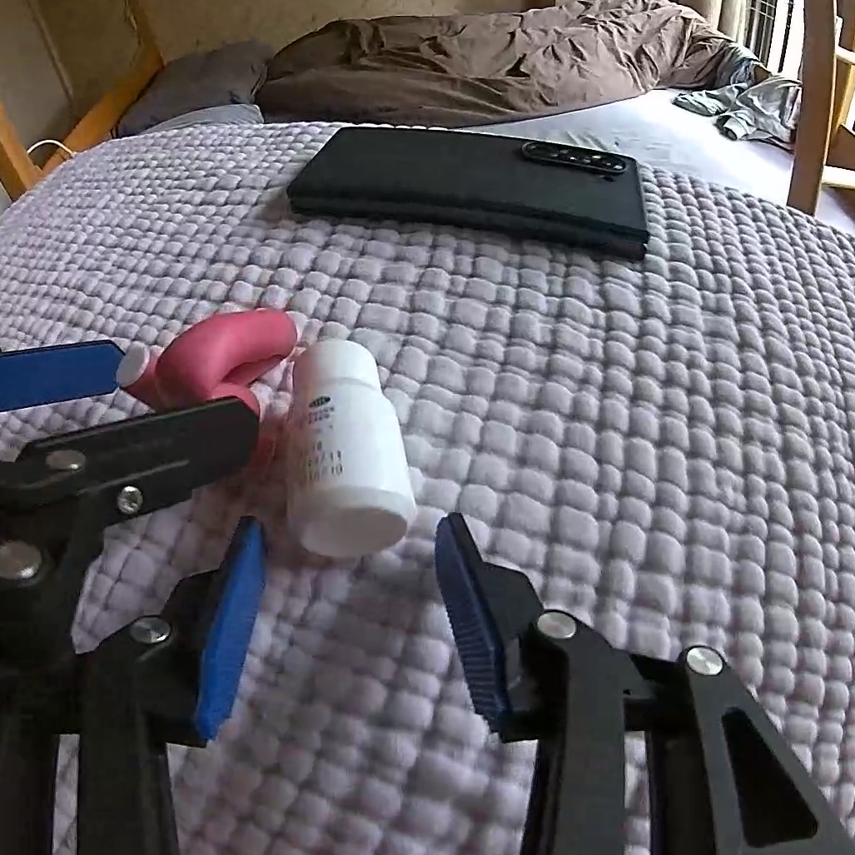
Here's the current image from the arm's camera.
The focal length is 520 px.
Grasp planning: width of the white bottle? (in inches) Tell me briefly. To fit around the white bottle, the fingers should spread 1.1 inches.
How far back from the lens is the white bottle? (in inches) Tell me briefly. From the lens, the white bottle is about 4.3 inches away.
